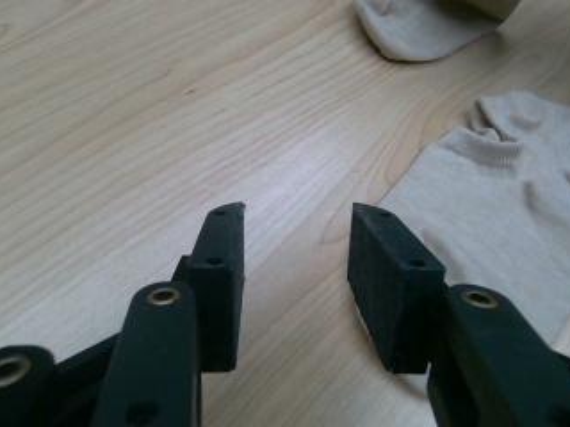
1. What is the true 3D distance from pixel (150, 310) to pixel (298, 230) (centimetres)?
The estimated distance from pixel (298, 230) to pixel (150, 310) is 10.6 cm.
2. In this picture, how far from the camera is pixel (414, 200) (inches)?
Looking through the camera, pixel (414, 200) is about 7.0 in away.
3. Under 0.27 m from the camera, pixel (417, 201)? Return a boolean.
true
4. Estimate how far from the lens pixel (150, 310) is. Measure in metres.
Relative to the camera, pixel (150, 310) sits at a depth of 0.064 m.
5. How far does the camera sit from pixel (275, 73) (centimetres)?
The estimated depth of pixel (275, 73) from the camera is 21.8 cm.
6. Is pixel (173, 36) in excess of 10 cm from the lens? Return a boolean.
true
